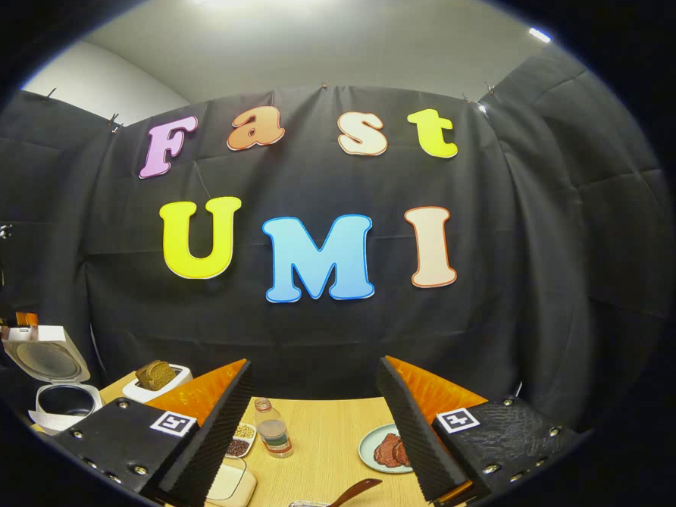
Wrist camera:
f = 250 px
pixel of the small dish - [240, 440]
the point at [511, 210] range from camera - 31.5 inches
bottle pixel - [273, 430]
